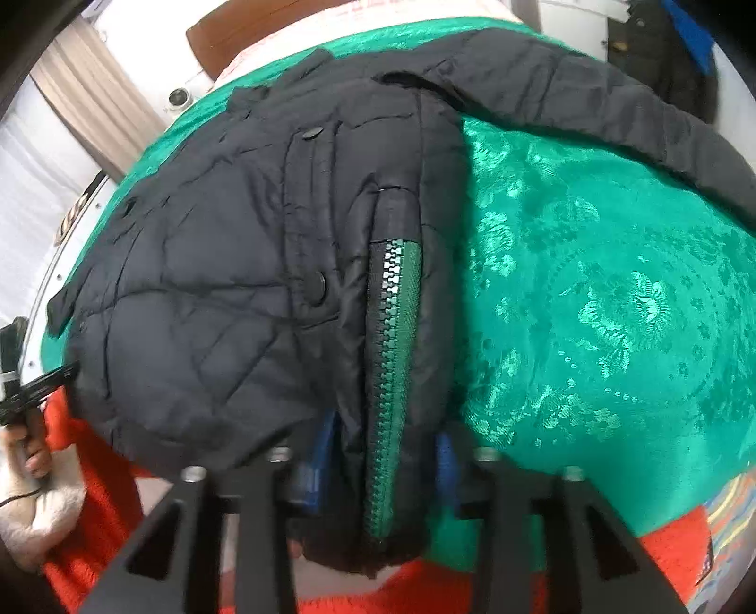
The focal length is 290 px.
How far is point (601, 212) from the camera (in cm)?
11.3
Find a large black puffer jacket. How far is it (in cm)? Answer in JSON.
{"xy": [269, 284], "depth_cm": 12.2}
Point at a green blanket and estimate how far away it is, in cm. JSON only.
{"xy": [607, 353], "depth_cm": 9.1}
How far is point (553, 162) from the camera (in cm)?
13.0
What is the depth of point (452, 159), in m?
0.114
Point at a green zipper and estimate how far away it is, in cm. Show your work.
Pixel: (402, 256)
Endpoints: (374, 388), (408, 391)
Size in pixels = √((408 - 374)² + (391 - 388)²) = 34 px
Actual size ≈ 1.1 cm
Depth = focal length × actual size / size in pixels = 290 × 1.1 / 34 = 9.4 cm
